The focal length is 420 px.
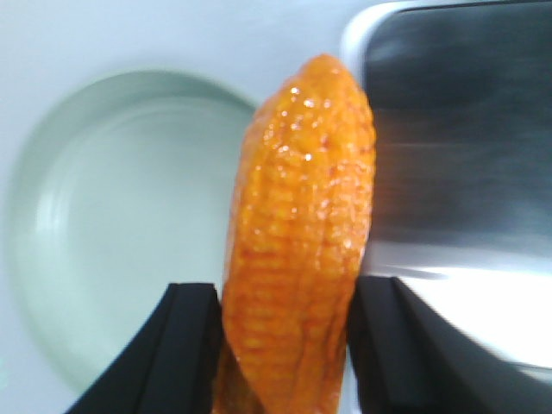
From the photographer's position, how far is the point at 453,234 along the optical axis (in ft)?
0.58

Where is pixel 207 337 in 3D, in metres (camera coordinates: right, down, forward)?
(-0.014, 0.030, 0.092)

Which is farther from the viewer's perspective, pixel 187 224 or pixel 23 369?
pixel 23 369

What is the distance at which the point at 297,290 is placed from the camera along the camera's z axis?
99 millimetres

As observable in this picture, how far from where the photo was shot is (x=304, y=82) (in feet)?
0.34

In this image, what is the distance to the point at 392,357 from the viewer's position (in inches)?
3.37

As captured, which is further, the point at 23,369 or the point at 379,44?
the point at 23,369

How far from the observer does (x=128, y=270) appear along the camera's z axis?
24.8 centimetres

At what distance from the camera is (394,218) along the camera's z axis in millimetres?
181

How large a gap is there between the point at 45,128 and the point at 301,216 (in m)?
0.19

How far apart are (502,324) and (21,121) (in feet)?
0.94

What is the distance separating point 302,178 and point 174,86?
14.6 cm

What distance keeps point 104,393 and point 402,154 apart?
143 mm

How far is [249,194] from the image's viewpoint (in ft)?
0.33

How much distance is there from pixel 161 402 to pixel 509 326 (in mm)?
153

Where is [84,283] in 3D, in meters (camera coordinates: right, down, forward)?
(-0.112, 0.051, 0.255)

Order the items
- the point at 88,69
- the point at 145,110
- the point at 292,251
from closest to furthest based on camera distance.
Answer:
1. the point at 292,251
2. the point at 145,110
3. the point at 88,69

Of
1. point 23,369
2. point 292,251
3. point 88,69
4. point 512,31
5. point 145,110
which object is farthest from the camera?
point 23,369

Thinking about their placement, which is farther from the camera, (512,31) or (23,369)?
(23,369)

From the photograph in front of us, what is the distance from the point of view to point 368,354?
0.09 meters

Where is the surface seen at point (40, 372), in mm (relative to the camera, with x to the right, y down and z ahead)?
(-151, 114, 278)

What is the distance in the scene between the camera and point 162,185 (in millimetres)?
241

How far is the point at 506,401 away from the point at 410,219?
0.12 metres
